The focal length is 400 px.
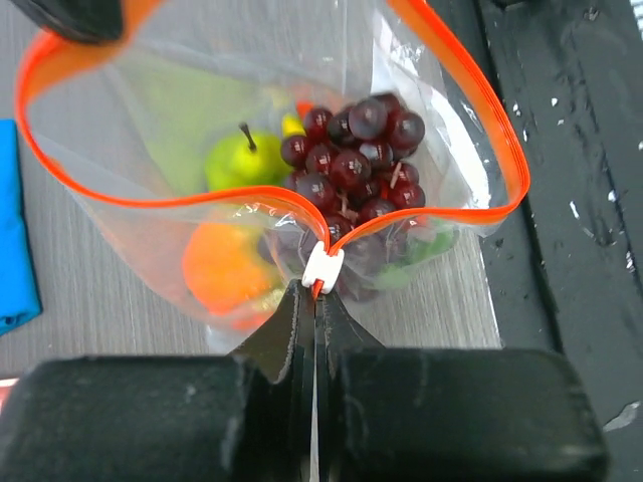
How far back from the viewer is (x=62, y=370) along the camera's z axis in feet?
0.107

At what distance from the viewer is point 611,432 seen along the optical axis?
27.5cm

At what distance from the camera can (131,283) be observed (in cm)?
39.2

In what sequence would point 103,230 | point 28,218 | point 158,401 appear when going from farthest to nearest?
1. point 28,218
2. point 103,230
3. point 158,401

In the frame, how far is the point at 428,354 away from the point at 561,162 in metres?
0.333

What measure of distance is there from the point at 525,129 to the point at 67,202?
457mm

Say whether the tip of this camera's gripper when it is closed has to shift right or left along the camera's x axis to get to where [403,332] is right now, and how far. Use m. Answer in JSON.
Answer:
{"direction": "right", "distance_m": 0.069}

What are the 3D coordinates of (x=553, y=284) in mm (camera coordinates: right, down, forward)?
(176, 32, 298)

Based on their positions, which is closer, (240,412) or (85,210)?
(240,412)

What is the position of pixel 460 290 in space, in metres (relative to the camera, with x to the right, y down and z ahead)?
(0.110, 0.038, 0.314)

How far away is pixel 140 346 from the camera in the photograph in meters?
0.380

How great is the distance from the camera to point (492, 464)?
29 millimetres

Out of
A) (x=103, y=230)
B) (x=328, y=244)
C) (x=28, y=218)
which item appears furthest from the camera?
(x=28, y=218)

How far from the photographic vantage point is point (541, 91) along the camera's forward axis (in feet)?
1.037

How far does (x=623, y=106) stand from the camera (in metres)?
0.298

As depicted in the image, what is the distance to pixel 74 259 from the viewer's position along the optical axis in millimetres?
413

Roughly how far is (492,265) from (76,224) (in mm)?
415

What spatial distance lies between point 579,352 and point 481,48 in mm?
262

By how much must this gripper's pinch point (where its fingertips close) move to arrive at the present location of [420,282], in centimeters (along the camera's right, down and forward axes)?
(8.3, 1.4, 17.3)

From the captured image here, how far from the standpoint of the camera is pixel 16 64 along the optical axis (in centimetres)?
47.0

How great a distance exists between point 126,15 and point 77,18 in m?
0.011

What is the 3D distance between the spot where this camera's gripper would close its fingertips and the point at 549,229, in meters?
0.238

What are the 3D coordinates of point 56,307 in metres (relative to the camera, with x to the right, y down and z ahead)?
(-0.280, 0.068, 0.411)

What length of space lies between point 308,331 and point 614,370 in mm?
290

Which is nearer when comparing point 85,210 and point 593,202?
point 593,202

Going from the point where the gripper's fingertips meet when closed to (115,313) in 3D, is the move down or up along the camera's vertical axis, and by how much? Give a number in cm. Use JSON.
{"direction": "down", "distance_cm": 5.2}

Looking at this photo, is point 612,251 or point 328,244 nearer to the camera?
point 328,244
